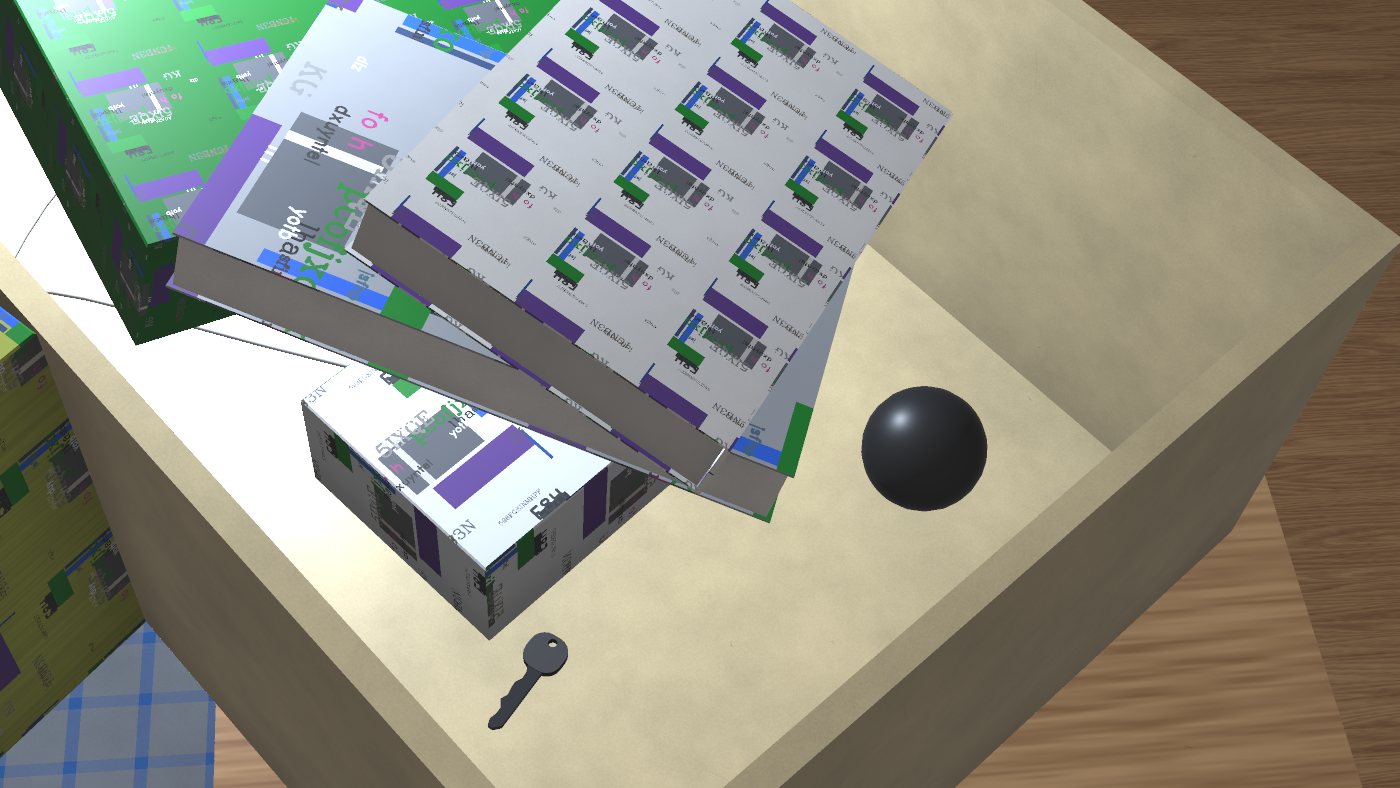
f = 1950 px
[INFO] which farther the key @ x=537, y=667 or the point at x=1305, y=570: the point at x=1305, y=570
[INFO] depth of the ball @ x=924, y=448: 85.6 centimetres
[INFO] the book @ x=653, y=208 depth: 71.3 centimetres
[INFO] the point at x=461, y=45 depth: 79.2 centimetres
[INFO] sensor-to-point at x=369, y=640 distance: 84.5 centimetres
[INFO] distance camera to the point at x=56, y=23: 77.7 centimetres
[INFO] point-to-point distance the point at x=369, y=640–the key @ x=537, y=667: 7.4 centimetres
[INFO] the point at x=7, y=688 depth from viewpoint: 78.1 centimetres
